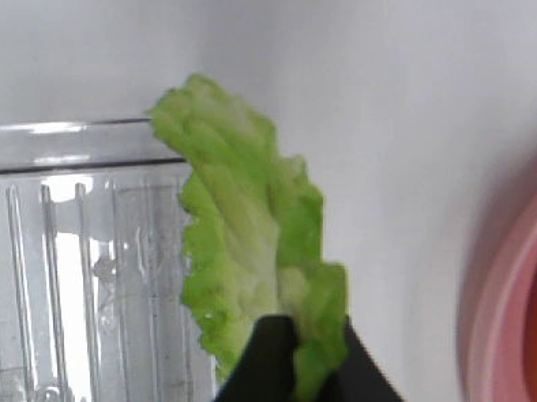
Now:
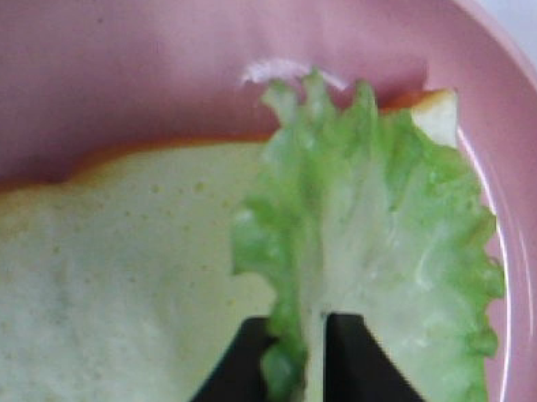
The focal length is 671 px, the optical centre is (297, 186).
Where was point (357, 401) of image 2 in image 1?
on the gripper
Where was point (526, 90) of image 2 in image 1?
out of view
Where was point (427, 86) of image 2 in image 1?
out of view
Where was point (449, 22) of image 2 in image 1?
out of view
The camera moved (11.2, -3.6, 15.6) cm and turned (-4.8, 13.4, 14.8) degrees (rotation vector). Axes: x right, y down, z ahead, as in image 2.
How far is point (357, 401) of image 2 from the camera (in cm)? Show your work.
Same point in image 1: it moves with the camera, so can't triangulate
Estimated depth ~ 8.8 cm
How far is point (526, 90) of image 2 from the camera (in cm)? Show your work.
Same point in image 1: out of view, so can't triangulate
Estimated depth ~ 17.1 cm
